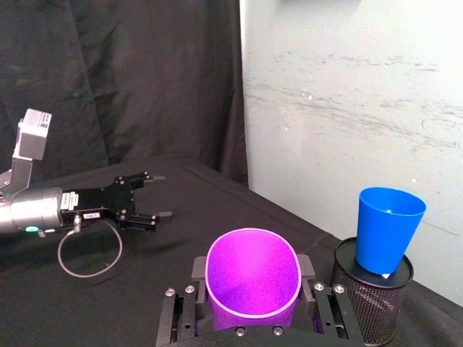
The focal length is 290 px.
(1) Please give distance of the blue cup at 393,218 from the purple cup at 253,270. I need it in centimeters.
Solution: They're about 17.5 cm apart.
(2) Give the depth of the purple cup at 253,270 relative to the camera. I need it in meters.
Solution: The purple cup at 253,270 sits about 0.173 m away.
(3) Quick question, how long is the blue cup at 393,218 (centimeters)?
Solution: I'd put the blue cup at 393,218 at 9.5 cm.
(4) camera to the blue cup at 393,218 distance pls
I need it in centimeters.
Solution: About 27.3 cm.
